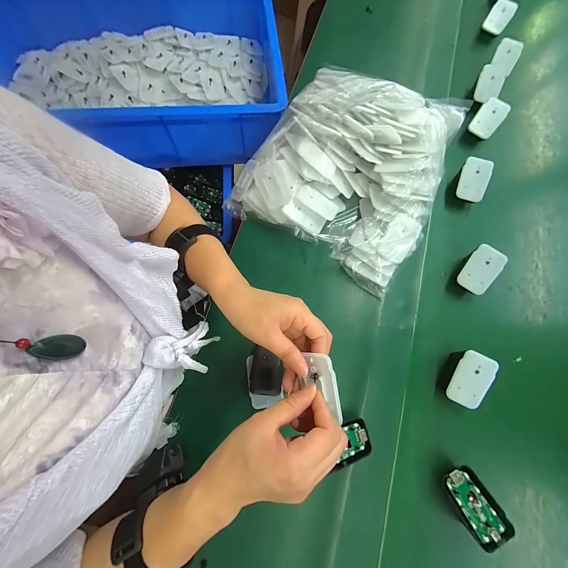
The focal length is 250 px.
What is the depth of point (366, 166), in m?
0.364
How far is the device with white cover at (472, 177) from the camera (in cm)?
41.3
